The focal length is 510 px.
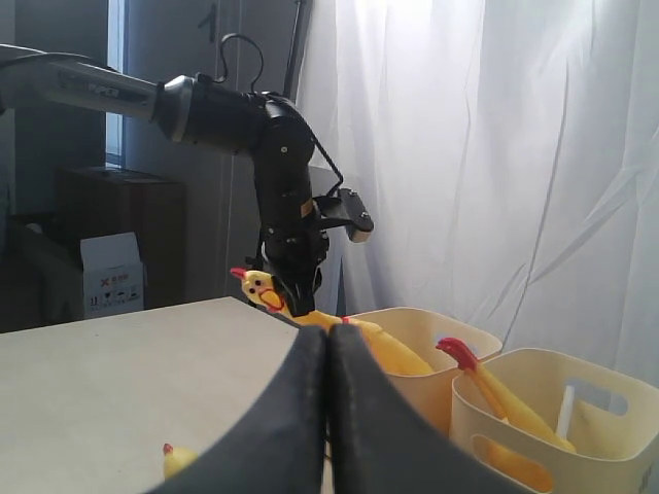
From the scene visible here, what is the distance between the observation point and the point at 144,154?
2.340 metres

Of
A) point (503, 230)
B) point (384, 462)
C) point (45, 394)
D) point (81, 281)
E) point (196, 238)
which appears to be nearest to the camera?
point (384, 462)

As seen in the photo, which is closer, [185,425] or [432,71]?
[185,425]

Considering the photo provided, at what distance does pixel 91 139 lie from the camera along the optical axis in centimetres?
222.8

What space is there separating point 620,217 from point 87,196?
186.2cm

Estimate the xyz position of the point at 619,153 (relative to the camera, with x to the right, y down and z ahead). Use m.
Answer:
(0.422, -0.105, 0.742)

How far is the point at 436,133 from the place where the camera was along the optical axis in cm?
99.5

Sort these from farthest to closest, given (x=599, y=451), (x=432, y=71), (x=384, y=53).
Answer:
1. (x=384, y=53)
2. (x=432, y=71)
3. (x=599, y=451)

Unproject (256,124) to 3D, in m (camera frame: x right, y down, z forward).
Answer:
(-0.066, -0.095, 0.470)

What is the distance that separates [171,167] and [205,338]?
1.350 metres

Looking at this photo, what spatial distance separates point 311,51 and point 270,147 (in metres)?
0.923

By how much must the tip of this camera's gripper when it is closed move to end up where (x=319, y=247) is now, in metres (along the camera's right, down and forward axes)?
(-0.008, -0.009, 0.425)

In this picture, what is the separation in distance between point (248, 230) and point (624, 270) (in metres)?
1.229

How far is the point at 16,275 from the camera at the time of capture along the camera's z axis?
1.988 metres

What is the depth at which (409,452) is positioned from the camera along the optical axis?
6.8cm

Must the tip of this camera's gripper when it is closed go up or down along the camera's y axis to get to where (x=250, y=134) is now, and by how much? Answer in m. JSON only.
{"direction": "up", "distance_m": 0.117}

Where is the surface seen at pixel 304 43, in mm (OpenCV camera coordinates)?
(-62, -480, 1339)

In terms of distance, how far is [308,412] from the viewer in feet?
0.263

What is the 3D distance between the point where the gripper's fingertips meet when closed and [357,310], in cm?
120.9

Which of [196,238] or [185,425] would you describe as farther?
[196,238]

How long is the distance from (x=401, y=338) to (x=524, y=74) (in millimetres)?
480

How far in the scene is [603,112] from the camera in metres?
0.756

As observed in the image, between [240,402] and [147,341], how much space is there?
269 millimetres

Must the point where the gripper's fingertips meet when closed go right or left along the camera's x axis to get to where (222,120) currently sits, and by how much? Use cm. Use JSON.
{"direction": "left", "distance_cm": 9.3}

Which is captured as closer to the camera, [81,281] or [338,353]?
[338,353]

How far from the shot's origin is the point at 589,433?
2.096ft

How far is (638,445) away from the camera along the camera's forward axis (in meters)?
0.584
